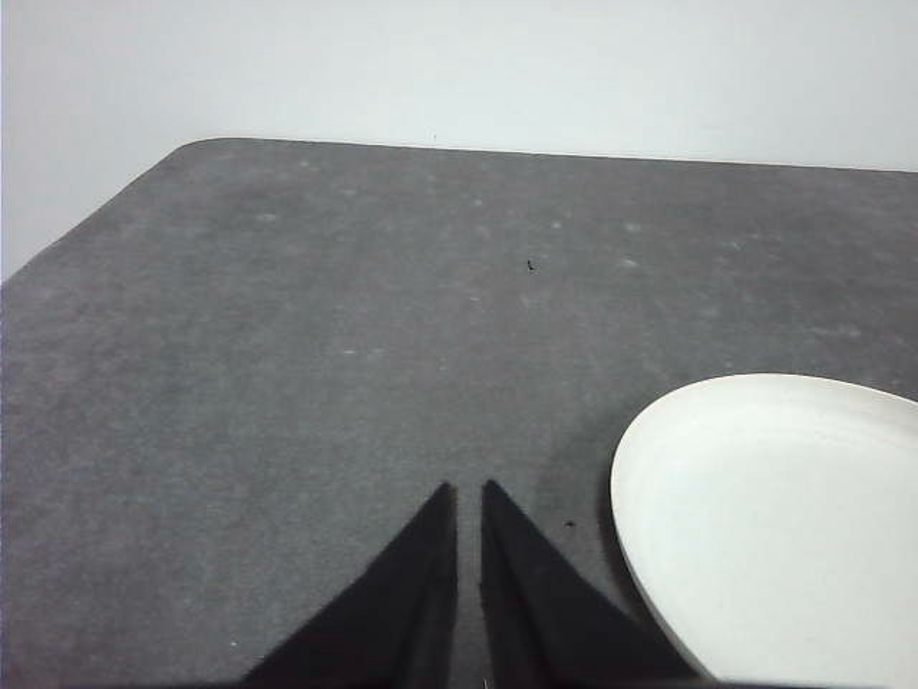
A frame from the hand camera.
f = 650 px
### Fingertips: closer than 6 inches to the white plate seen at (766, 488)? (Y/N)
N

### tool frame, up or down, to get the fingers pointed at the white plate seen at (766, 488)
down

